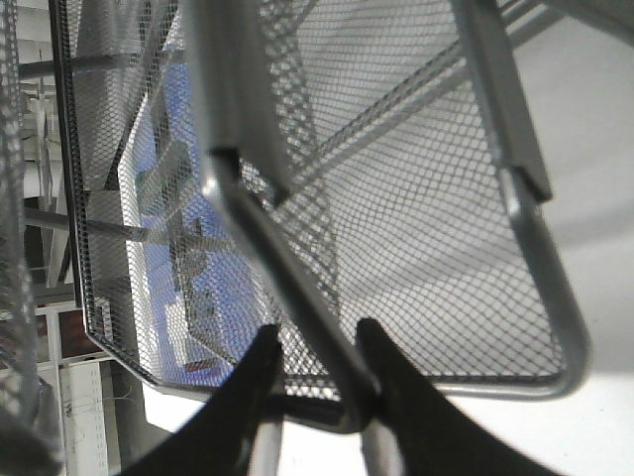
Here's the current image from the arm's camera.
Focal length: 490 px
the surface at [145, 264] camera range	30 cm
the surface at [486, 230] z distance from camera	19 cm
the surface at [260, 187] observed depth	7 cm
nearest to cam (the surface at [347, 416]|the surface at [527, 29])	The surface at [347, 416]
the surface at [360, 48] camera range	24 cm
